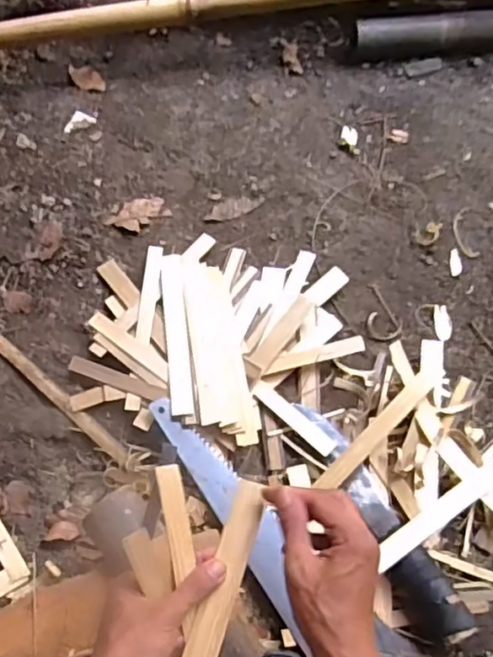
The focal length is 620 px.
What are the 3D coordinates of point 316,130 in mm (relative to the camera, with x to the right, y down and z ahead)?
(92, -262, 950)

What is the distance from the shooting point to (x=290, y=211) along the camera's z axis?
894mm

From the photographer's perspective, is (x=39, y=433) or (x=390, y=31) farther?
(x=390, y=31)

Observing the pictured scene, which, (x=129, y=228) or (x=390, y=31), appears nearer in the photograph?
(x=129, y=228)

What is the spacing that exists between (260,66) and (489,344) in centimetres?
51.5

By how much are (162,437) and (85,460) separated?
106mm

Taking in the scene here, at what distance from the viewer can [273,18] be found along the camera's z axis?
1044 mm

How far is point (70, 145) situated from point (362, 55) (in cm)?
43.4

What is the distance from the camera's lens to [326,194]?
90.3 cm

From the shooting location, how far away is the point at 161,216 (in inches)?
34.60

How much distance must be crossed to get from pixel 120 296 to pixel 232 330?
0.155 meters

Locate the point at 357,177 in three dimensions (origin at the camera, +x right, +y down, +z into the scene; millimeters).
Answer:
(147, -194, 923)

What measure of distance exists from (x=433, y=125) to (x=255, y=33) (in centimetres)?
29.5

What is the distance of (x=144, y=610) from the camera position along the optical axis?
42.3cm

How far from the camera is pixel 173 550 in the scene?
468 millimetres

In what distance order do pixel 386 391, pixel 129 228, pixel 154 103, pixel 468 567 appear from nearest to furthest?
pixel 468 567 < pixel 386 391 < pixel 129 228 < pixel 154 103

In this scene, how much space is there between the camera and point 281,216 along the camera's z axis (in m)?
0.892

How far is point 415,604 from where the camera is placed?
0.627m

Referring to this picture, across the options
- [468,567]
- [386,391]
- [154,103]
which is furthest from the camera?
[154,103]

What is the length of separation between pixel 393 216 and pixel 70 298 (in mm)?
442

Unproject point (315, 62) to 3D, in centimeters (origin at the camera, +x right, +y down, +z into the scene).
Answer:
(9.3, -36.8, 100.4)

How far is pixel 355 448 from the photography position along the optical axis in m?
0.709

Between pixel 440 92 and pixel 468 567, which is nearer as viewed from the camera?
pixel 468 567
